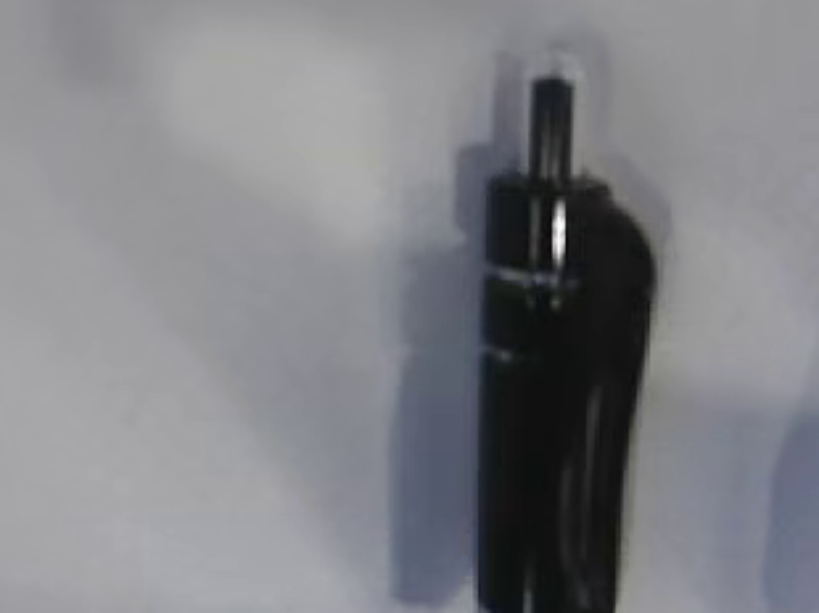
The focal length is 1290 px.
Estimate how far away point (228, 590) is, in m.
0.139
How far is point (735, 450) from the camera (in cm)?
13.0
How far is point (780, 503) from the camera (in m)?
0.132
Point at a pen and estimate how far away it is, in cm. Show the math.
Pixel: (550, 445)
Edge pixels: (475, 581), (615, 586)
Size in the image = √((615 - 475)² + (586 - 581)²) = 140 px
Real size ≈ 1.4 cm
Distance = focal length × real size / size in the image = 1290 × 1.4 / 140 = 12.9 cm
